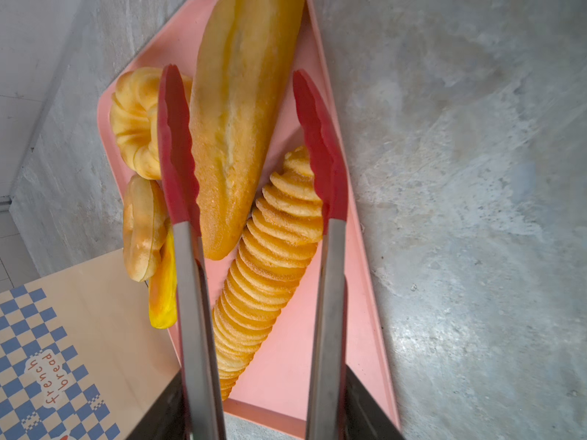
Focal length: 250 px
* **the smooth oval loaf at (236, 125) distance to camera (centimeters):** 15.3
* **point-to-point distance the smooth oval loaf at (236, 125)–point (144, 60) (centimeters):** 15.9
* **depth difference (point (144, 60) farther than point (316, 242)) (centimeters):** 4.3
